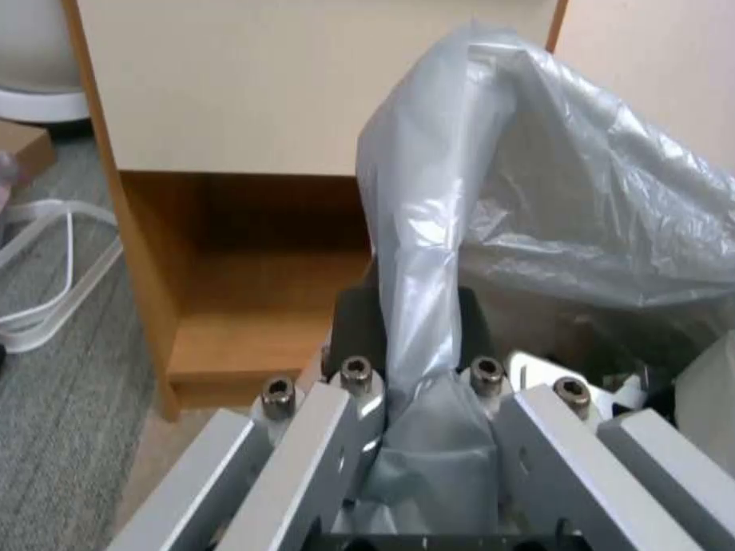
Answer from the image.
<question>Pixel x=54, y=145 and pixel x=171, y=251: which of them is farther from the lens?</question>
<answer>pixel x=54, y=145</answer>
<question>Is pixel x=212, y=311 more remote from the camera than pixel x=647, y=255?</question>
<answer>yep</answer>
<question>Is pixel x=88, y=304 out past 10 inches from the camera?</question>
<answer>yep</answer>
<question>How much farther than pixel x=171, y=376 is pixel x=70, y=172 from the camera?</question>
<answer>approx. 14.8 inches</answer>
